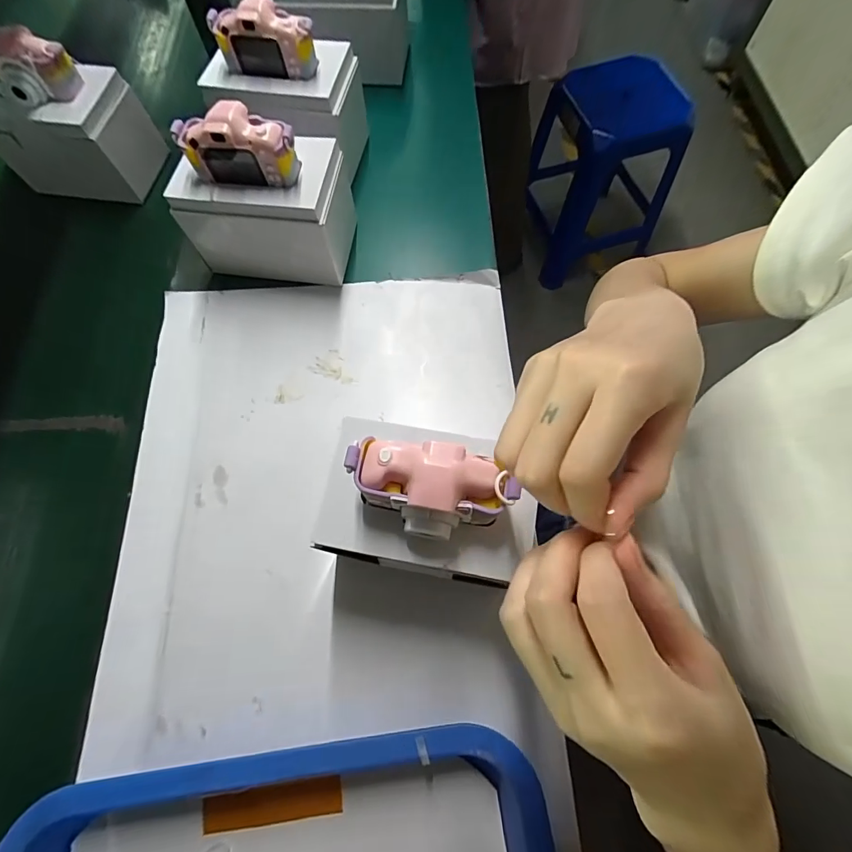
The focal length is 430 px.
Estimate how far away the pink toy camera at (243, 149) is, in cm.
36.2
